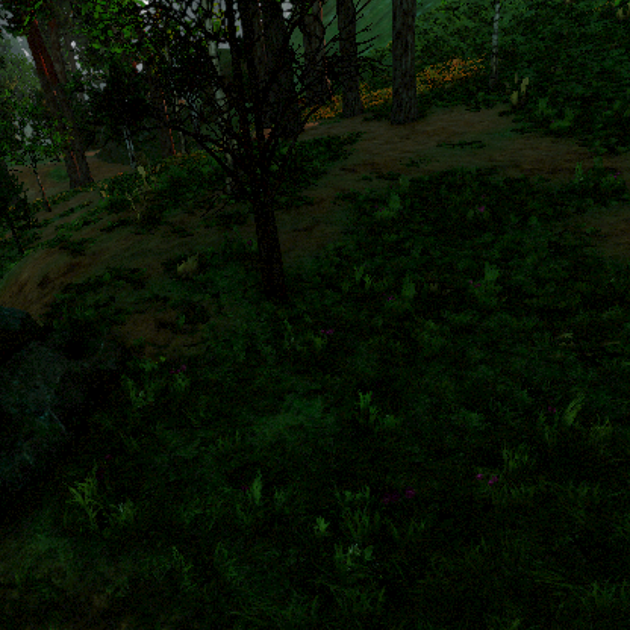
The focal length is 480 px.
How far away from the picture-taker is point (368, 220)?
7.98 meters

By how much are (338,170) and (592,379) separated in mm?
8464

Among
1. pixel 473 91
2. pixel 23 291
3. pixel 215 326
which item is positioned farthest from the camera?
pixel 473 91

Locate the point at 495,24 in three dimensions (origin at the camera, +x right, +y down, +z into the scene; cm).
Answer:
(545, -881, 1628)

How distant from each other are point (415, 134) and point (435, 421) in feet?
37.4

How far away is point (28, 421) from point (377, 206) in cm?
574

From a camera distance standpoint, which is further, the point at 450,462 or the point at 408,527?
the point at 450,462

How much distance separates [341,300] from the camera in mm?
5739

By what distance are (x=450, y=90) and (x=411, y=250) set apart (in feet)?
47.1

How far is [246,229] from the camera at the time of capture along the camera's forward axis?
848cm

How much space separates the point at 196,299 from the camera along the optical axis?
6.44 m

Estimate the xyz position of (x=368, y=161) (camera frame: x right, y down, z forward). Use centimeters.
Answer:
(118, -351, 1176)

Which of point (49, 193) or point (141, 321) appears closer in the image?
point (141, 321)

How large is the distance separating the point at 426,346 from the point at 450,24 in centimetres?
3193

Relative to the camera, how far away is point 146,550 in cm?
311

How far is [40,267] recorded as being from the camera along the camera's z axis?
31.1 feet

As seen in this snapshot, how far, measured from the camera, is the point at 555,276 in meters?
5.43

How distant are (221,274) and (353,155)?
6.95m

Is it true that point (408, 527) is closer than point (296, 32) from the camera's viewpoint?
Yes

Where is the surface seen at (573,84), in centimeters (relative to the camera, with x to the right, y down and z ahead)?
(685, -612, 1427)

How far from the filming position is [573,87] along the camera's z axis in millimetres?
14037

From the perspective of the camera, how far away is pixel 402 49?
579 inches

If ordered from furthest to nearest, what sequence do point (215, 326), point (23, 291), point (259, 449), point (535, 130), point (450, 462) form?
point (535, 130), point (23, 291), point (215, 326), point (259, 449), point (450, 462)
